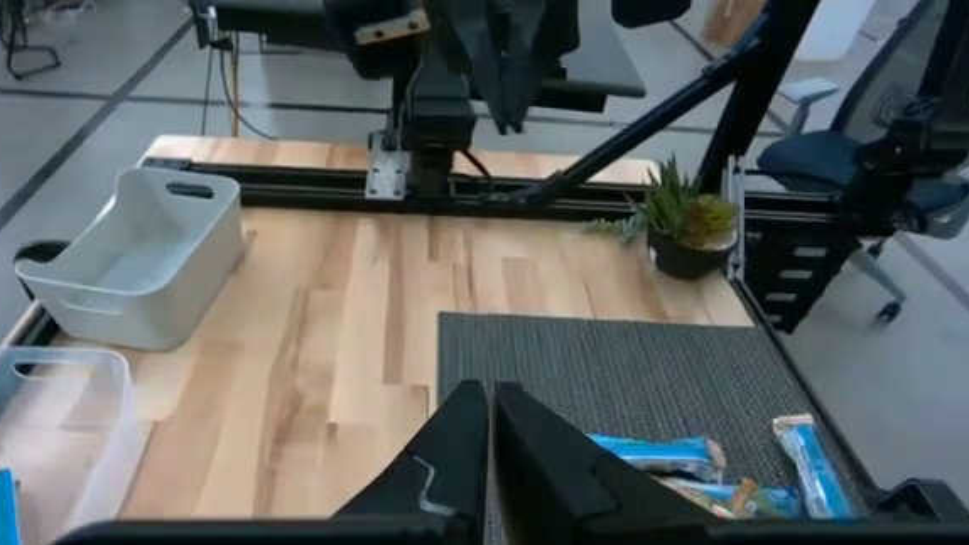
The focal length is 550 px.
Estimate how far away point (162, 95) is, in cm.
276.6
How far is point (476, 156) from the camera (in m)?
0.809
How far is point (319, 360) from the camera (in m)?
0.521
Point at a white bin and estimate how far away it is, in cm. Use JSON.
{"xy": [102, 304], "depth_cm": 47.2}
